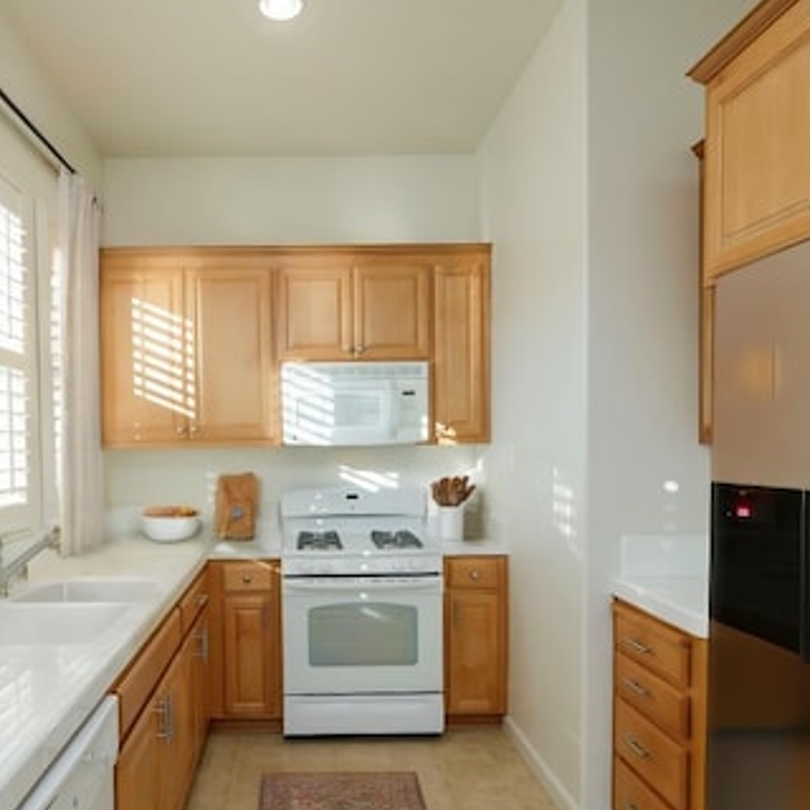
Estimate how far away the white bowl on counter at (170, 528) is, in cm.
355.1
